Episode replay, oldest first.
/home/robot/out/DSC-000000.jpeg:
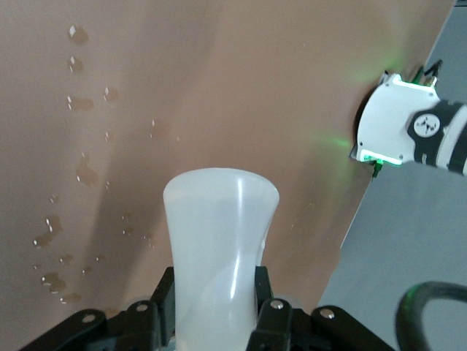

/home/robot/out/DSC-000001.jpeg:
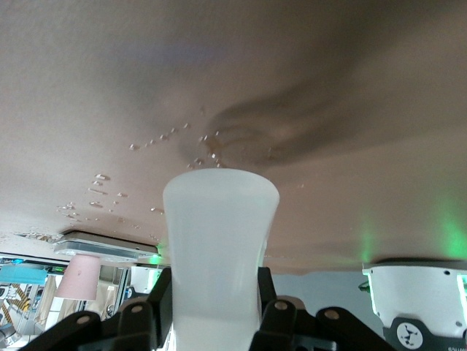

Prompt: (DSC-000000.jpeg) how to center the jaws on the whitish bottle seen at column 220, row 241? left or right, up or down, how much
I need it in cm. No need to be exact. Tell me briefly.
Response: The move is 0 centimetres right and 3 centimetres up.

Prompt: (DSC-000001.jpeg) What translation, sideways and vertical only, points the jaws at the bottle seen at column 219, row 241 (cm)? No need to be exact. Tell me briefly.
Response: Correction is 0 centimetres right and 3 centimetres up.

